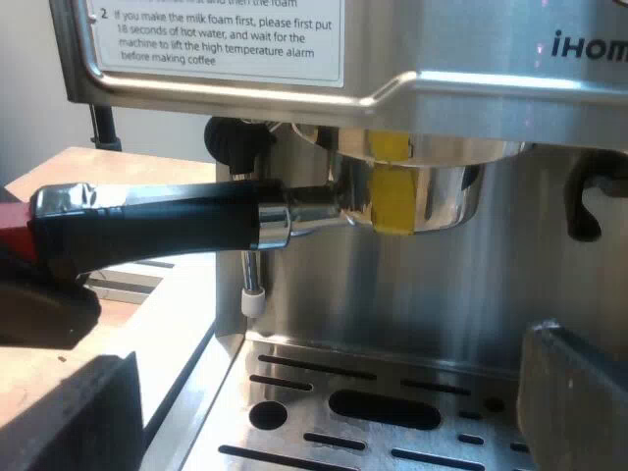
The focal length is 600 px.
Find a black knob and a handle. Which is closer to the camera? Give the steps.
Black knob: pixel (235, 142), depth ≈ 28.4 cm
Handle: pixel (157, 231), depth ≈ 20.1 cm
Comparison: 20.1 < 28.4
Closer: handle
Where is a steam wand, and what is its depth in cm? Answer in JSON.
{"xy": [250, 280], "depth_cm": 32.5}
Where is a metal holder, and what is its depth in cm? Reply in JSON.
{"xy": [432, 196], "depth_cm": 21.5}
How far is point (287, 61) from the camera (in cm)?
15.9
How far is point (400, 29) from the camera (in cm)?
15.0
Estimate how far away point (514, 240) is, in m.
0.295
